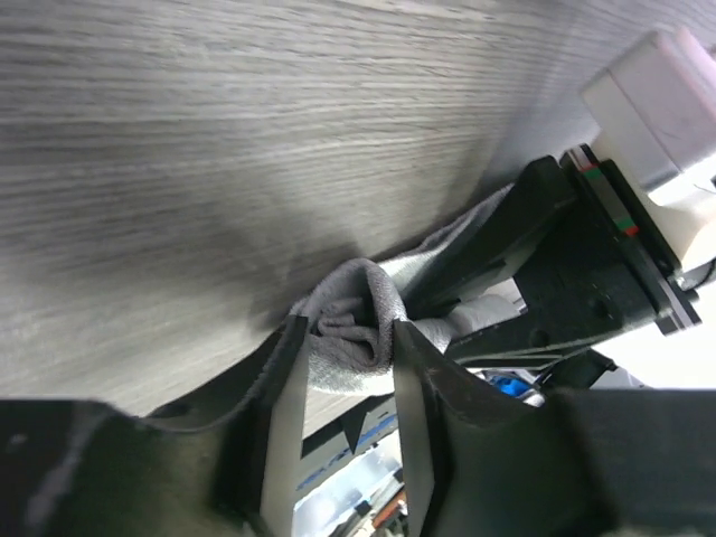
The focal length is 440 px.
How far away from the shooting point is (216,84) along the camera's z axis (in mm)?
85

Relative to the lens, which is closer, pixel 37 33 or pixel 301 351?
pixel 37 33

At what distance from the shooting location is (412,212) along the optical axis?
0.177 meters

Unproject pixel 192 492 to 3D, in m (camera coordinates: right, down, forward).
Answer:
(-0.020, 0.027, 0.052)

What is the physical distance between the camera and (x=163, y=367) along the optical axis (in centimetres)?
13.4

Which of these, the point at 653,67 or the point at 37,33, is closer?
the point at 37,33

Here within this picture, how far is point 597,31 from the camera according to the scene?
7.18 inches

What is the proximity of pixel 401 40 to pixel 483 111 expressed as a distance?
2.49 inches

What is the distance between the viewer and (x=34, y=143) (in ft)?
0.230

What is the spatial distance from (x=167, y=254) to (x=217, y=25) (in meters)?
0.053

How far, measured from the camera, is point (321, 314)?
0.556ft

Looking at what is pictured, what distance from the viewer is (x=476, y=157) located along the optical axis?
7.21 inches

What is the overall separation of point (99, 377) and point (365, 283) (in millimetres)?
94

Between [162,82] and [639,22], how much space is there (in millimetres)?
228

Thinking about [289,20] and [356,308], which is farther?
[356,308]

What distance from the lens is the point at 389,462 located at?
72.0 cm

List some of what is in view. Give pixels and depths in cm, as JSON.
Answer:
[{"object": "napkin", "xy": [356, 308], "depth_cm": 17.4}]

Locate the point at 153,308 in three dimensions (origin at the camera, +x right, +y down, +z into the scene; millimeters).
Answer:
(-53, 10, 114)
